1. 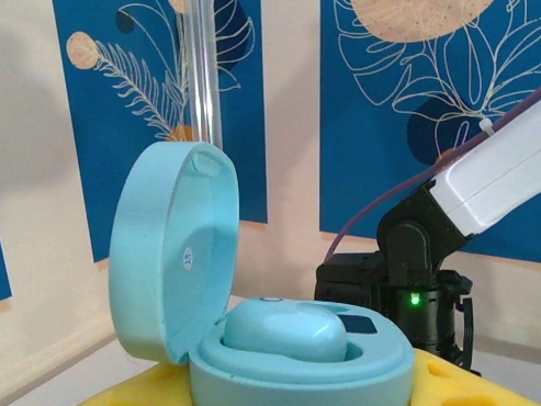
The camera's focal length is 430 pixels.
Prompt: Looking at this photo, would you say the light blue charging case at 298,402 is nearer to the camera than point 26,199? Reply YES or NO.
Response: YES.

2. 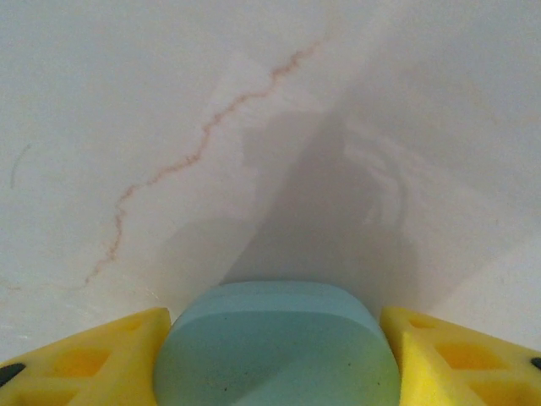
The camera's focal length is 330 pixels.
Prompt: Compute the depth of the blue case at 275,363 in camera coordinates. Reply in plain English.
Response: The distance from the camera to the blue case at 275,363 is 73 millimetres.

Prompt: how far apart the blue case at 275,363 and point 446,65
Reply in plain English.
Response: The actual distance between the blue case at 275,363 and point 446,65 is close to 86 millimetres.

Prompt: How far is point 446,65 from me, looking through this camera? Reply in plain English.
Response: From the lens, point 446,65 is about 87 millimetres away.

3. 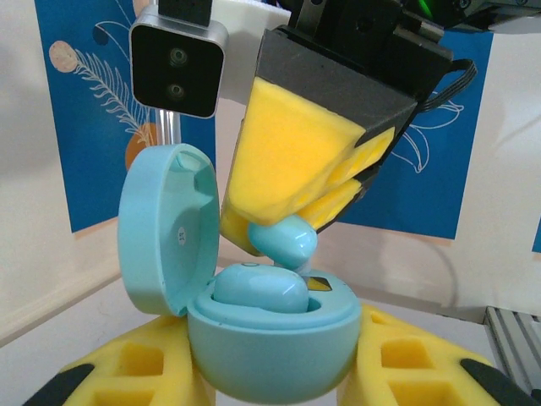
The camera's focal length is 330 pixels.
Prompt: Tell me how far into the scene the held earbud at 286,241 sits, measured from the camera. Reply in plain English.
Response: The camera's distance to the held earbud at 286,241 comes out to 92 millimetres.

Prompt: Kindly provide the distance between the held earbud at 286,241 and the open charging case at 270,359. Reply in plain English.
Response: The real-world distance between the held earbud at 286,241 and the open charging case at 270,359 is approximately 34 millimetres.

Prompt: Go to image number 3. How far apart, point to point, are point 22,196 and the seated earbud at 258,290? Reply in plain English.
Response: A straight line from point 22,196 to the seated earbud at 258,290 would be 602 millimetres long.

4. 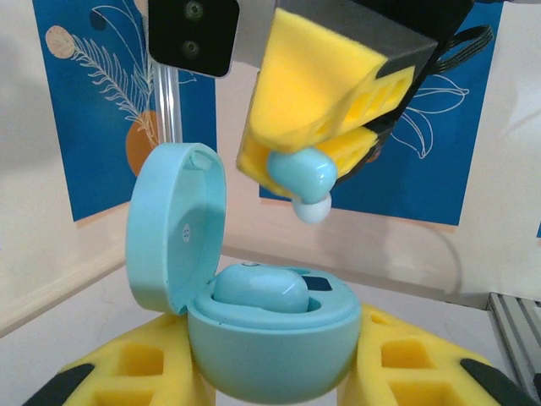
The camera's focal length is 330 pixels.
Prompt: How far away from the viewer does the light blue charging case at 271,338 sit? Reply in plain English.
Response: From where the picture was taken, the light blue charging case at 271,338 is about 62 millimetres away.

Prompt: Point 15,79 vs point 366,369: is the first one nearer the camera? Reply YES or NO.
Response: NO.

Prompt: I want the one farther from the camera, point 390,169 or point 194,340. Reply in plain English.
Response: Of point 390,169 and point 194,340, the camera is farther from point 390,169.

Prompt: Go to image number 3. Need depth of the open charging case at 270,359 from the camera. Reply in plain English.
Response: The estimated depth of the open charging case at 270,359 from the camera is 66 millimetres.

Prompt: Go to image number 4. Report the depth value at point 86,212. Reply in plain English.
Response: In camera coordinates, point 86,212 has a depth of 639 millimetres.

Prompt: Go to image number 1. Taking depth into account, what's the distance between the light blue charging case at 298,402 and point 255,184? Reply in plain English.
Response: The Euclidean distance from the light blue charging case at 298,402 to point 255,184 measures 783 millimetres.

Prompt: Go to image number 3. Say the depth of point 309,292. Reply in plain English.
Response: The z-distance from the camera to point 309,292 is 83 millimetres.

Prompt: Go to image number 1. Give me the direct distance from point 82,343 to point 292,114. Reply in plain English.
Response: The vector from point 82,343 to point 292,114 has a length of 505 millimetres.

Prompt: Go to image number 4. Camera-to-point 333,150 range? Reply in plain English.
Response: The depth at point 333,150 is 116 millimetres.

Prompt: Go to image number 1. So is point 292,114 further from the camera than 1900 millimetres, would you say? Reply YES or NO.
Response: NO.

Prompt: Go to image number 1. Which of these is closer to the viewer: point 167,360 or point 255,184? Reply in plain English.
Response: For point 167,360 versus point 255,184, closer to the camera is point 167,360.

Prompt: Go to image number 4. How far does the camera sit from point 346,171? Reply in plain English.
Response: Point 346,171 sits 139 millimetres from the camera.

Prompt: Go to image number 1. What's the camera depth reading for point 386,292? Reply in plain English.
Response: The camera's distance to point 386,292 comes out to 383 millimetres.

